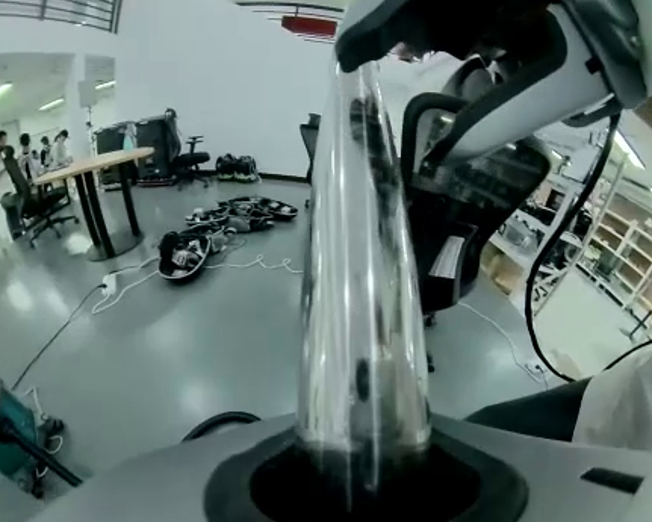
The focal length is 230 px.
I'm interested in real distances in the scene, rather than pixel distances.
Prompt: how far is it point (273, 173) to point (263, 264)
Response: About 282.2 cm.

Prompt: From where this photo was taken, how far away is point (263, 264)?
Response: About 172.2 cm.

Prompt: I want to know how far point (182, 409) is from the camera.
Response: About 75.3 cm.

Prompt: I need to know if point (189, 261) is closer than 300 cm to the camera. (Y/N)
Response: Y.

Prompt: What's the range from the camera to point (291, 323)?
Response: About 124.1 cm.

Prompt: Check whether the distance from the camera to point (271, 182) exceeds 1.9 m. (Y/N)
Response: Y.

